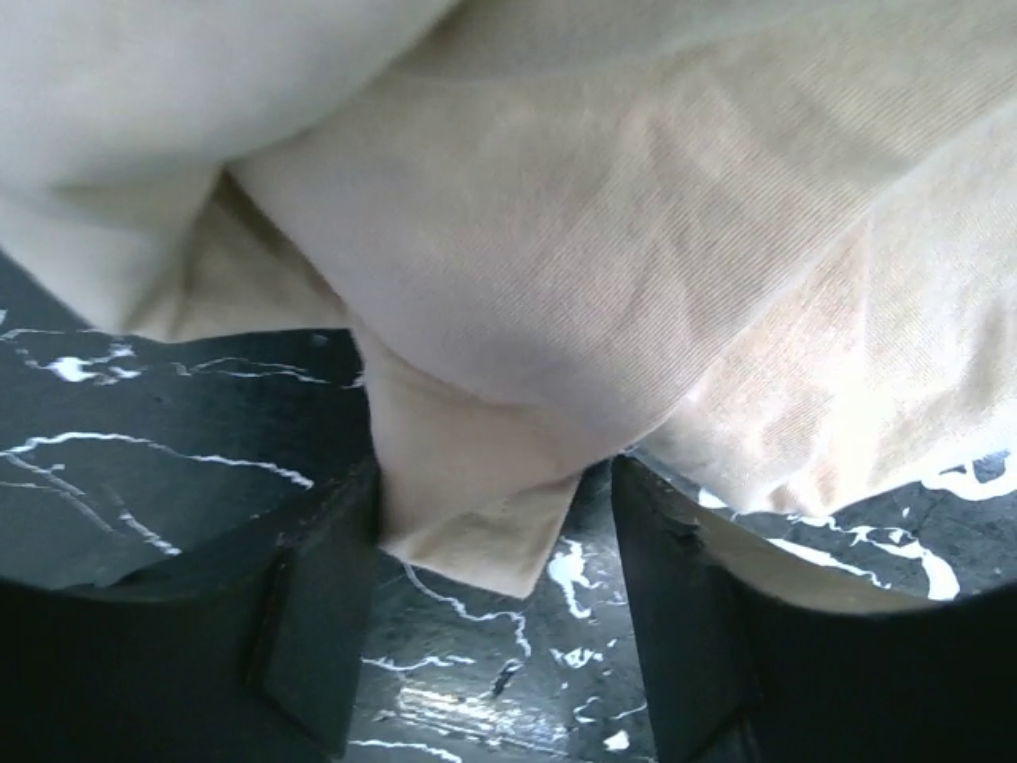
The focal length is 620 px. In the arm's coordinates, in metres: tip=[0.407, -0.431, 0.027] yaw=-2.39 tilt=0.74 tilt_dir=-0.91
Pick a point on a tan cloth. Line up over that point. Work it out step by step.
Tan cloth: pixel (704, 231)
Spot straight below the gripper: (502, 467)
Offset right in the image ≈ 0.029 m
Offset up in the image ≈ 0.051 m
Image right, in the arm's axes = (cos(yaw), sin(yaw)) = (cos(-2.39), sin(-2.39)) = (-0.731, -0.683)
Image up, in the arm's axes = (-sin(yaw), cos(yaw)) = (0.683, -0.731)
Move = offset right × image right + offset up × image up = 0.029 × (-0.731, -0.683) + 0.051 × (0.683, -0.731) = (0.014, -0.057) m
Goal = tip + move = (0.407, -0.431) + (0.014, -0.057) = (0.421, -0.488) m
Length of the move = √(0.014² + (-0.057)²) = 0.059 m
Lined up already (within 0.02 m)? 0.059 ≥ 0.02, so no
